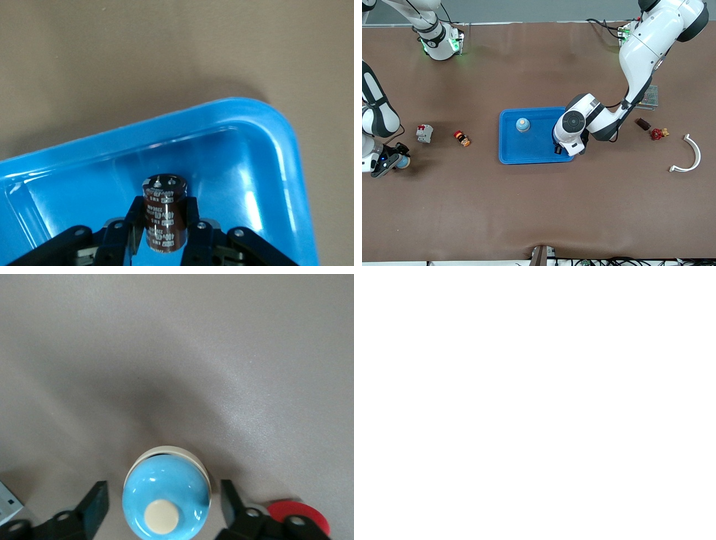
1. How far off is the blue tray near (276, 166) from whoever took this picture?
About 12.9 cm.
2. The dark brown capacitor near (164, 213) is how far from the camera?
About 13.3 cm.
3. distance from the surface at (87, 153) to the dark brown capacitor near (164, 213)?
About 6.3 cm.
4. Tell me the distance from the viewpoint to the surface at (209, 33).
About 14.2 cm.
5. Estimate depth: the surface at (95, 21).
About 14.9 cm.
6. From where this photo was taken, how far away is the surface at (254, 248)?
About 9.7 cm.
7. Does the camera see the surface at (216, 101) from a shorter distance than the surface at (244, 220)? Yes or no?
Yes.
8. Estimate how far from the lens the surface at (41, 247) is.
About 9.8 cm.
